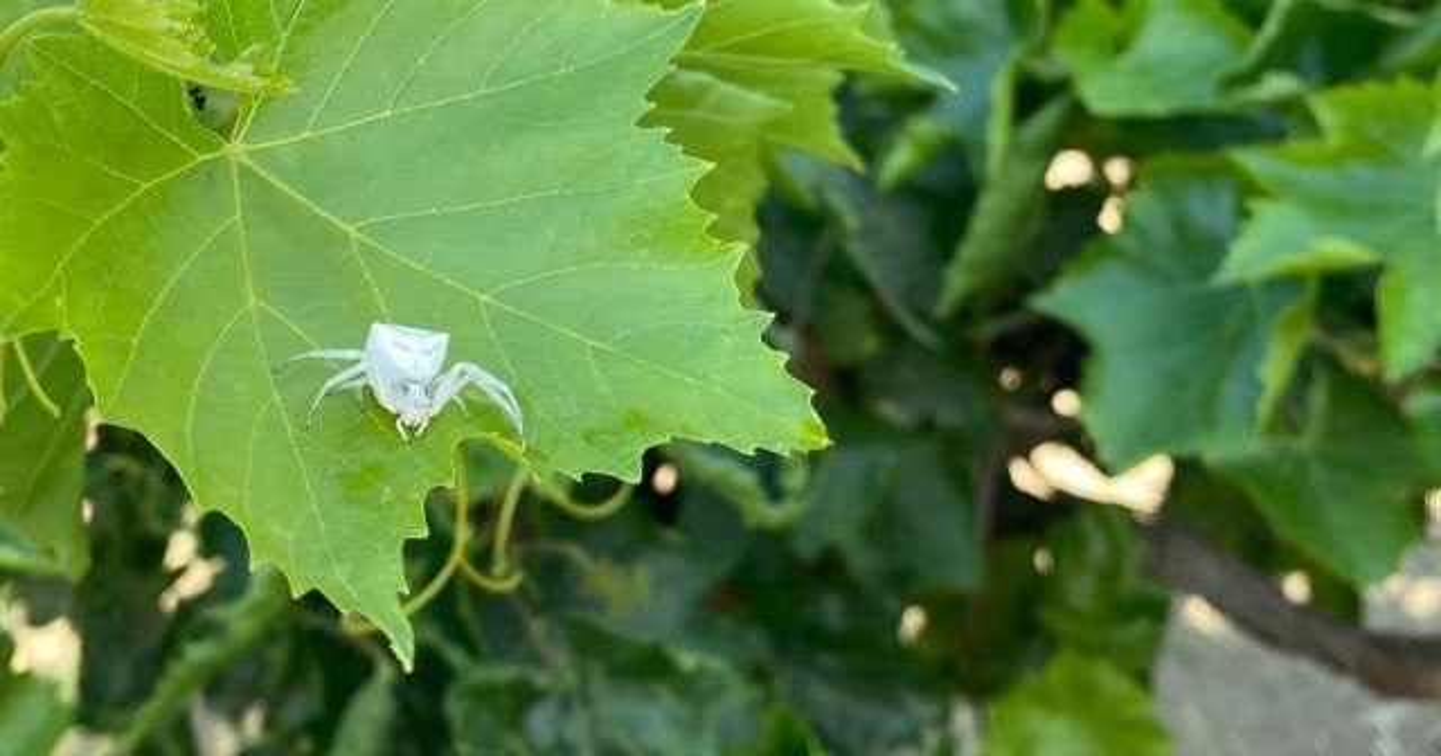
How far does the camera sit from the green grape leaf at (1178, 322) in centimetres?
85.8
